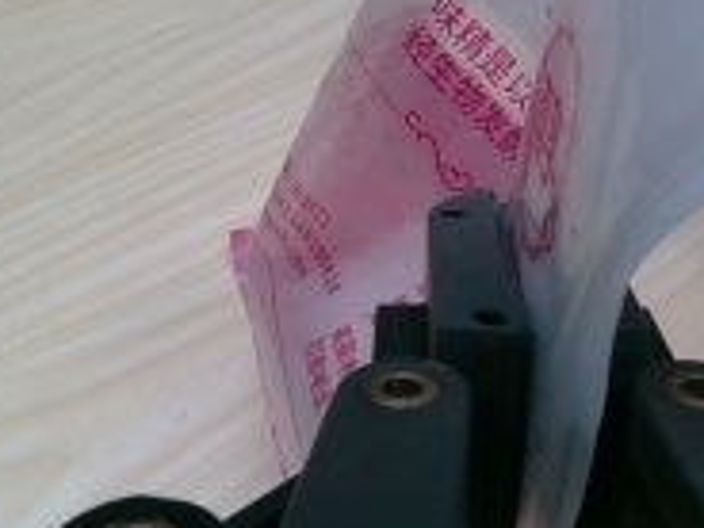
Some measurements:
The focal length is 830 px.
The camera sees pixel column 262, row 185 at a depth of 10.0in.
Pixel column 17, row 189 sits 10.0in from the camera.
Measured in 3D, the distance from pixel column 24, row 216 to pixel column 120, row 392 is 2.7in.
The distance of pixel column 679, row 453 from pixel column 17, row 189 is about 9.0in.
The segment joining pixel column 560, row 503 and pixel column 644, row 403 has a length of 0.6in.
Pixel column 24, row 216 is at a depth of 9.7in.
Pixel column 679, row 453 is at a depth of 2.6in.
